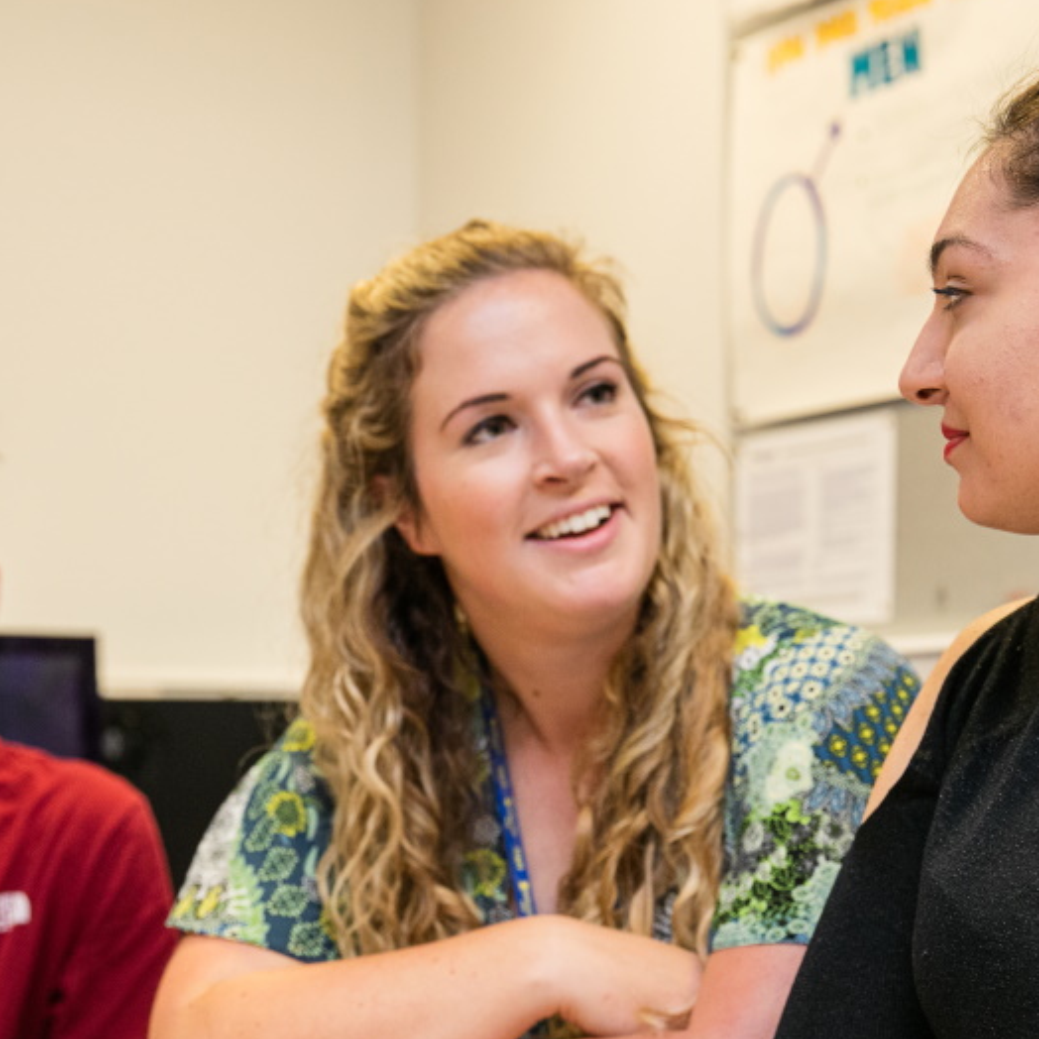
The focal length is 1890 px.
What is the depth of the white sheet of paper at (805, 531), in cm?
266.6
